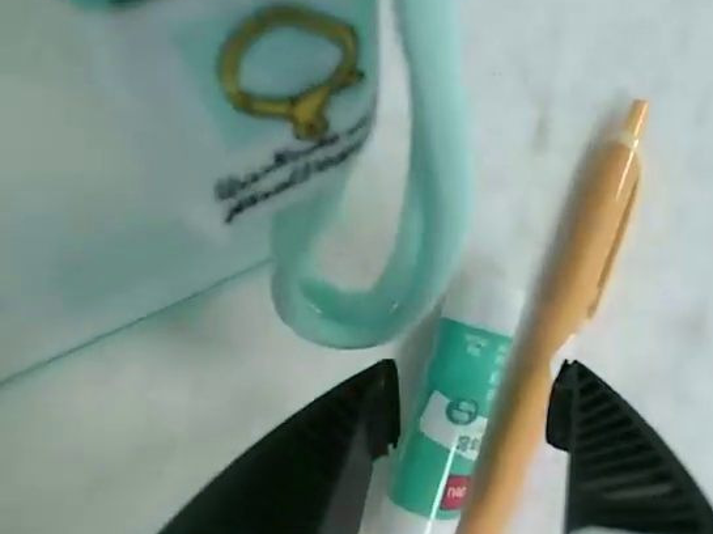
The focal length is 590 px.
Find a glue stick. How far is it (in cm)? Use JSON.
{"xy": [414, 532], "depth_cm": 14.2}
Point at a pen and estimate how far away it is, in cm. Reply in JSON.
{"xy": [568, 292], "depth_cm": 15.8}
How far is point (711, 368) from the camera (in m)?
0.169
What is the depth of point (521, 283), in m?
0.162
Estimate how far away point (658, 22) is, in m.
0.164
